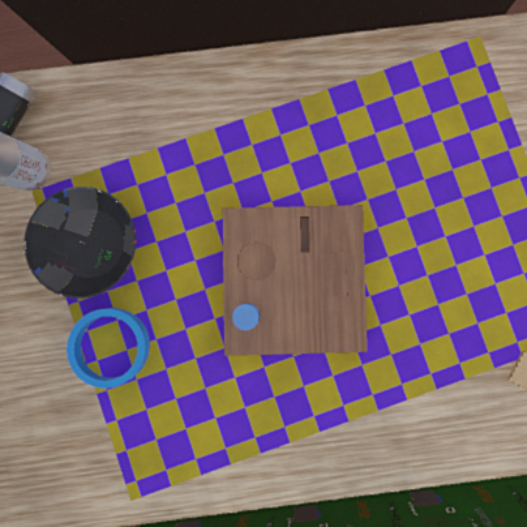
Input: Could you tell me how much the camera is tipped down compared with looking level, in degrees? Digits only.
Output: 86
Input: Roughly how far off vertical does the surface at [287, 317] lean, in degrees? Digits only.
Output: 90
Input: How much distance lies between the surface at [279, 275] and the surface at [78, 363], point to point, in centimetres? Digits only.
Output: 26.1
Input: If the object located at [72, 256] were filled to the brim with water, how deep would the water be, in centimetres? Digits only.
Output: 3.4
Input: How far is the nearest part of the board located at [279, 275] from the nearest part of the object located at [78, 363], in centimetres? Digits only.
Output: 9.4
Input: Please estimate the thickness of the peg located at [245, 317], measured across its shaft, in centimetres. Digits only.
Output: 3.0
